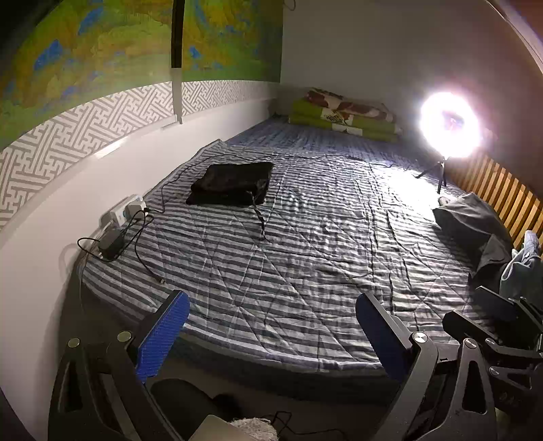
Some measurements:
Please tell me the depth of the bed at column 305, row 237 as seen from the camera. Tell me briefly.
Approximately 0.531 m.
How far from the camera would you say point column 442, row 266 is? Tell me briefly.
Estimated at 0.441 m.
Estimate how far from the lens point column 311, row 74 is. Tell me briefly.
I'd estimate 1.526 m.
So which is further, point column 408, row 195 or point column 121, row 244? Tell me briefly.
Point column 408, row 195 is the farther one.
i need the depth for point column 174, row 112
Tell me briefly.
Depth: 0.620 m.
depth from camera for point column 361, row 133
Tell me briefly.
It's roughly 1.458 m from the lens.
